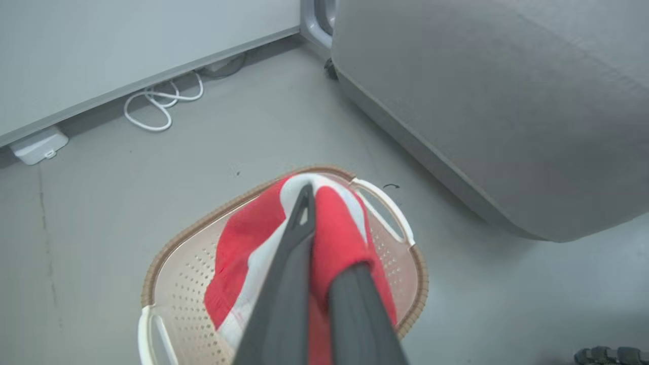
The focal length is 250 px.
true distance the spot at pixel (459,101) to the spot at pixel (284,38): 66 cm
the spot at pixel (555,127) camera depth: 27 cm
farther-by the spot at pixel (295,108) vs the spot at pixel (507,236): 16 cm
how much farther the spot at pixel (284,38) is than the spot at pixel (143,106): 20 cm
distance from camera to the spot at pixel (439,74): 35 cm
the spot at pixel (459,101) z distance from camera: 35 cm
